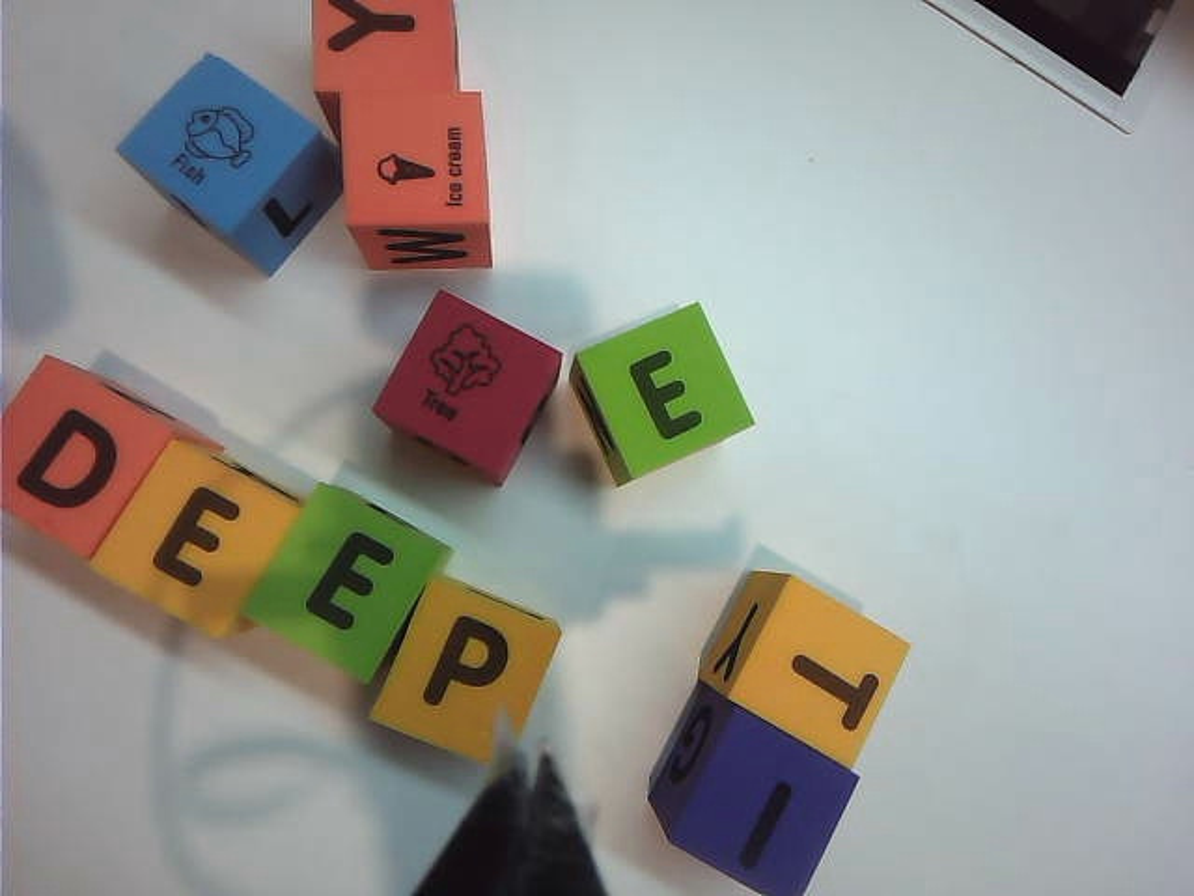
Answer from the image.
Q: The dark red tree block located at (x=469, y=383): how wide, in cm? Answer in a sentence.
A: Edge to edge, the dark red tree block located at (x=469, y=383) spans 5.2 centimeters.
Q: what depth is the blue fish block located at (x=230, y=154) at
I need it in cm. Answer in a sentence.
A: Relative to the camera, the blue fish block located at (x=230, y=154) sits at a depth of 30.1 centimeters.
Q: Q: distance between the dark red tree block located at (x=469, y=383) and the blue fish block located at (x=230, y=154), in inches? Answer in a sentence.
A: distance from the dark red tree block located at (x=469, y=383) to the blue fish block located at (x=230, y=154) is roughly 4.6 inches
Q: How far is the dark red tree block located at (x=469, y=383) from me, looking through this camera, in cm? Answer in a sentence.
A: The dark red tree block located at (x=469, y=383) is at a depth of 30.1 centimeters.
